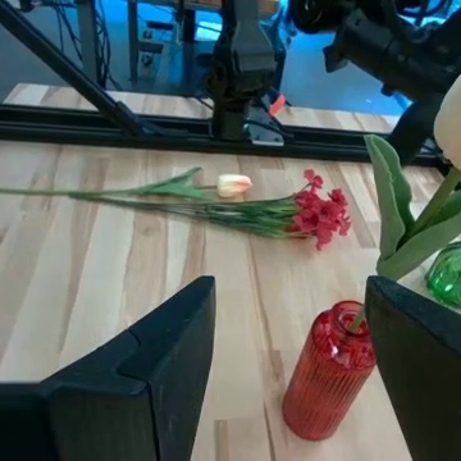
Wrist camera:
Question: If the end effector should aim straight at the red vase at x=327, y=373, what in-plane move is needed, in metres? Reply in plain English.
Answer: Move 0.034m right and 0.138m down.

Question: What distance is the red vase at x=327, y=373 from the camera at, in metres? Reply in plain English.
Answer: About 0.284m.

